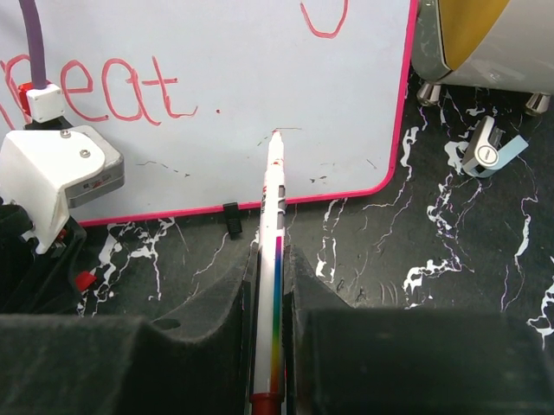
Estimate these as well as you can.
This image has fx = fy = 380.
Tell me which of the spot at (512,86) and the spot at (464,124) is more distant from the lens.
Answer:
the spot at (464,124)
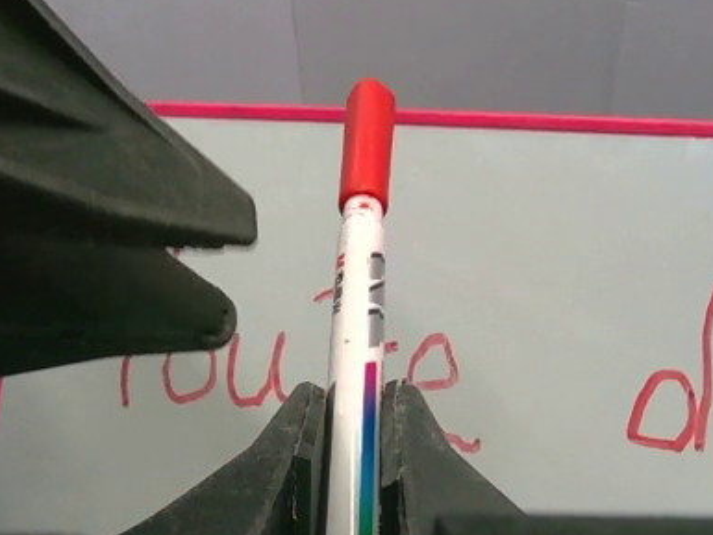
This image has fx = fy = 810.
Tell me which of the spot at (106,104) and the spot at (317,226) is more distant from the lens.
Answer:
the spot at (317,226)
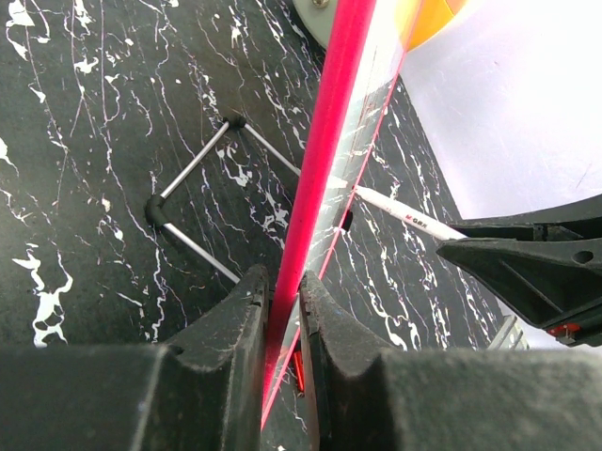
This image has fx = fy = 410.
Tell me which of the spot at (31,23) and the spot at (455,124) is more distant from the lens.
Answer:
the spot at (455,124)
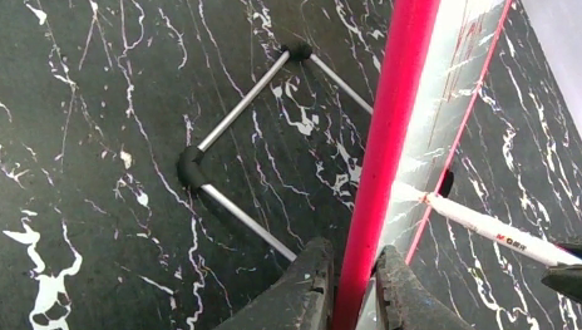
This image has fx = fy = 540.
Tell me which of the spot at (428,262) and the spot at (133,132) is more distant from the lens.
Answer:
the spot at (428,262)
